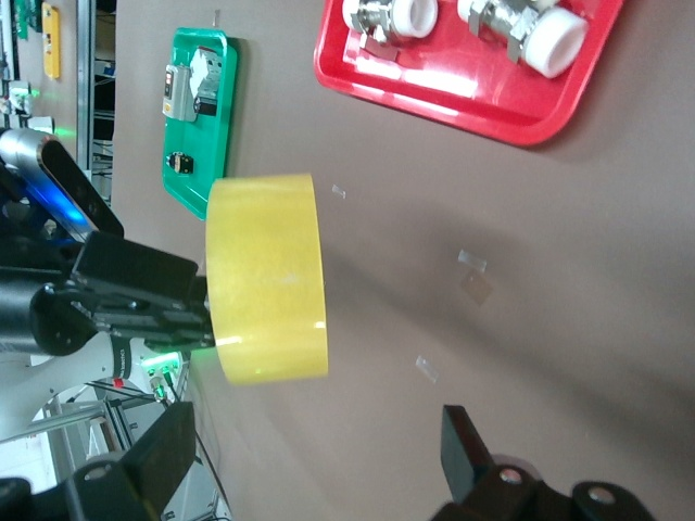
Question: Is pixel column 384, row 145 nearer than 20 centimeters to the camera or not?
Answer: nope

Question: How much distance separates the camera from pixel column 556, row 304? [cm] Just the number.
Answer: 34.3

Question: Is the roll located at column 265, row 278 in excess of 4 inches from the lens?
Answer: yep

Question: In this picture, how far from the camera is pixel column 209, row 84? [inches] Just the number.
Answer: 28.3

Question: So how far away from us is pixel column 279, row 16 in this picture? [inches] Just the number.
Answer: 24.0

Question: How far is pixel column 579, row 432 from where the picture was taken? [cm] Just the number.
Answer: 33.6

